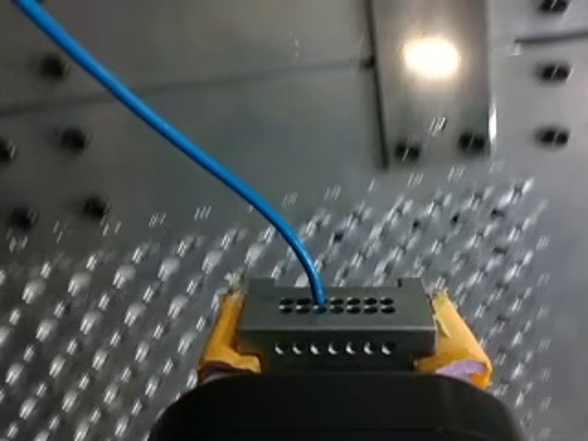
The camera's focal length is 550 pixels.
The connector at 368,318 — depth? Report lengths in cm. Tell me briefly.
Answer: The camera is separated from the connector at 368,318 by 11.5 cm.
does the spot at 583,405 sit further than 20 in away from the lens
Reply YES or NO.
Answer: NO.
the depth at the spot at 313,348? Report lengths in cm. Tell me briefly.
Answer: The distance between the lens and the spot at 313,348 is 11.3 cm.
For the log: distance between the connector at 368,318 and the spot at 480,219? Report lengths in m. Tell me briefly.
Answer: The Euclidean distance from the connector at 368,318 to the spot at 480,219 measures 0.168 m.
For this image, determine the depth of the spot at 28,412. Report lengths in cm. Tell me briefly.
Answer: The spot at 28,412 has a depth from the camera of 27.3 cm.
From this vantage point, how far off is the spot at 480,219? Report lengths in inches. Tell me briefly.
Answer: In camera coordinates, the spot at 480,219 has a depth of 10.4 in.
